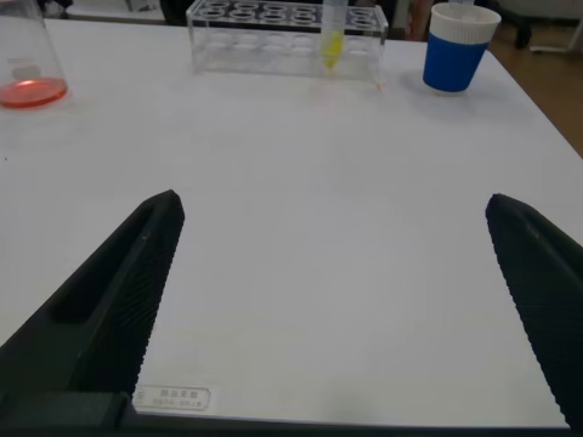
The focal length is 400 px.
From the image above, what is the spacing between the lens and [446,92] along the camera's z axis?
49.6 cm

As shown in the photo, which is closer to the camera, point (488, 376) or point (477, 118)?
point (488, 376)

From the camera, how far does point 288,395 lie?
21.5 cm

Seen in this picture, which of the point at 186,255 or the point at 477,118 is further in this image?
the point at 477,118

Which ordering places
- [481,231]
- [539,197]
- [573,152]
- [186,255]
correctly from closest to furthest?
[186,255] < [481,231] < [539,197] < [573,152]

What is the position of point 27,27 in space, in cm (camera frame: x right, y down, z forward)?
(-25.4, -18.5, 38.8)

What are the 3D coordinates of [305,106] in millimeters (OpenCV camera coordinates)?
(17, -130, 459)

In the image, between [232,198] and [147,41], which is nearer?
[232,198]

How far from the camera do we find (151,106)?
447 millimetres

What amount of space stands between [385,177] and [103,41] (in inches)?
18.73

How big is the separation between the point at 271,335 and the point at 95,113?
0.332 m

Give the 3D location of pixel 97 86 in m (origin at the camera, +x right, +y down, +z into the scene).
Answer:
(-0.232, -0.158, 0.480)

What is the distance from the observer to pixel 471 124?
439 mm

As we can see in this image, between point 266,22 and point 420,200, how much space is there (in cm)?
33.6

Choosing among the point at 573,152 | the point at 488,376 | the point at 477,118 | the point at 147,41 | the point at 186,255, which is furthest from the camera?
the point at 147,41

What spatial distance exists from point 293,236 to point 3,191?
24.6 cm

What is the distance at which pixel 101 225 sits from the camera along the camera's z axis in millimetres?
309

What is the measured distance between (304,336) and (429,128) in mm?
295

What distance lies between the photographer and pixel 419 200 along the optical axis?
0.340m

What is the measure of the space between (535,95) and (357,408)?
247.6cm

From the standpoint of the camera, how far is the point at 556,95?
7.068 ft

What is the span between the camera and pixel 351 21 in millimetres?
518

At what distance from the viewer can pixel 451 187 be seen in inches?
13.94
